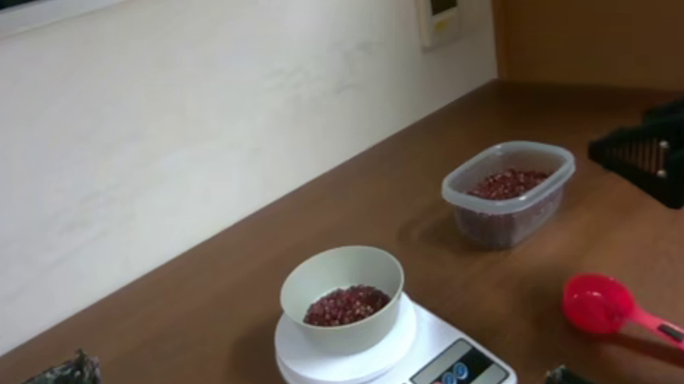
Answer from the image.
Q1. Which edge of the photo, right or left, is the scoop at [602, 305] nearer to?
A. right
B. left
A1. A.

Q2. Which way should the gripper drift, left or right, to steer clear of the scoop at [602, 305]?
A. right
B. left
A2. B.

